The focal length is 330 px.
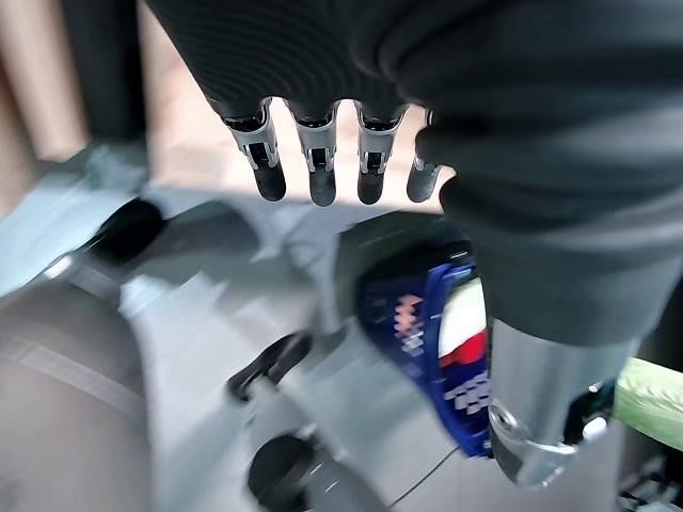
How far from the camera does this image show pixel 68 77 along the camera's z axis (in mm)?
228

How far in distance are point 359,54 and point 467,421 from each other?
0.59 metres

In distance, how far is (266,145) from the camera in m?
0.13

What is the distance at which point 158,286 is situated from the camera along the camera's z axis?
62.3cm

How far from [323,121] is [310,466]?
32.7 centimetres

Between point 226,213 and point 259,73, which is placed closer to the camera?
point 259,73

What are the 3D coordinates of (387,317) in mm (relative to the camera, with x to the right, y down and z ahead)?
(72, 76, 605)

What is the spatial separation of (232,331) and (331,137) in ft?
2.07

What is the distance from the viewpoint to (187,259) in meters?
0.63

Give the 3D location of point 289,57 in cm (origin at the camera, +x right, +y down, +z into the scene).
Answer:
(-1.2, -4.7, 7.1)

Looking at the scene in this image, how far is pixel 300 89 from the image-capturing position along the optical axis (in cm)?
8.3

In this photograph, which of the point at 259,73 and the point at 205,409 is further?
the point at 205,409

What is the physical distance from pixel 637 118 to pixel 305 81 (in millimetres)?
65

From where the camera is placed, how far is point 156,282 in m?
0.62

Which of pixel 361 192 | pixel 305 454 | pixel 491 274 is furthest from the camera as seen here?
pixel 305 454

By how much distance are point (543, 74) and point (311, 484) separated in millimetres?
364

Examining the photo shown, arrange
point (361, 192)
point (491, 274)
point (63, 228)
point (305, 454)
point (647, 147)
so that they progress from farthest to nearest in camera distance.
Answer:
point (63, 228) > point (305, 454) > point (361, 192) > point (491, 274) > point (647, 147)

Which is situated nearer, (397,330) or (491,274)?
(491,274)

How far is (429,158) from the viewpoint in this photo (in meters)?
0.08

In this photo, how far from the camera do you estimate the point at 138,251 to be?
59.4 cm

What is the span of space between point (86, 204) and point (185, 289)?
20.6 centimetres

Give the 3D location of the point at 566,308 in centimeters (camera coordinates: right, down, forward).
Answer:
(4.4, 0.7, 6.7)

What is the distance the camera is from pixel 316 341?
0.79 meters
